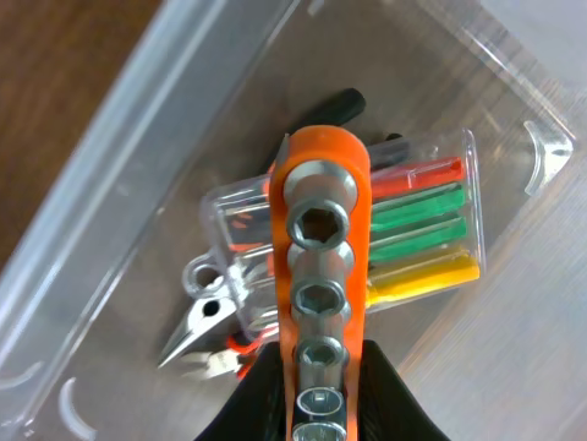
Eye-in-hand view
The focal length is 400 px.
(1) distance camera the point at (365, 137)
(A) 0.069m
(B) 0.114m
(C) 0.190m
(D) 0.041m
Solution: C
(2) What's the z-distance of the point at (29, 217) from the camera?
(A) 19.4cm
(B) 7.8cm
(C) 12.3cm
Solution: A
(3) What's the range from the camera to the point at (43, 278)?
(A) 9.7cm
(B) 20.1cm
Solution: B
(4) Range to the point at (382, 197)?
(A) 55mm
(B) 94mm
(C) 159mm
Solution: C
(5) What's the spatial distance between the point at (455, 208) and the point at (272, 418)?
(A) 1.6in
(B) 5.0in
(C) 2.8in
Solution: B
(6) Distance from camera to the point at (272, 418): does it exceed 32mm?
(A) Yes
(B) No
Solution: A
